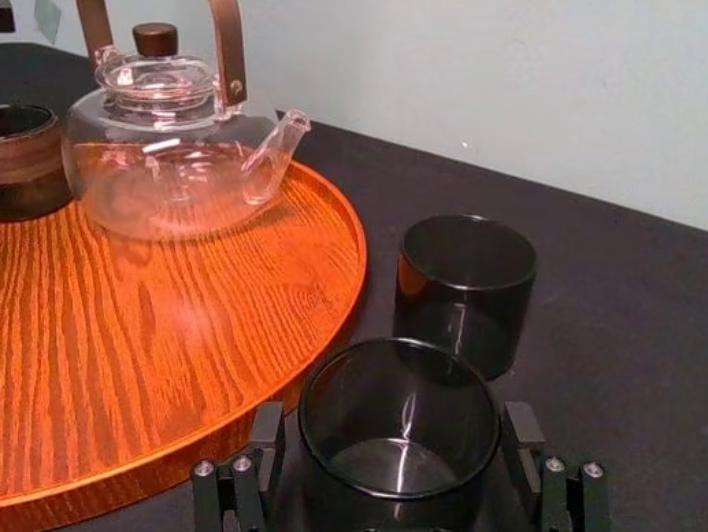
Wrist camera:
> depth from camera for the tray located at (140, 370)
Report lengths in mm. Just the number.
263
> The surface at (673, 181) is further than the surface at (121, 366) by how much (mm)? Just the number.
131
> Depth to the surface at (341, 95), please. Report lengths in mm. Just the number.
533
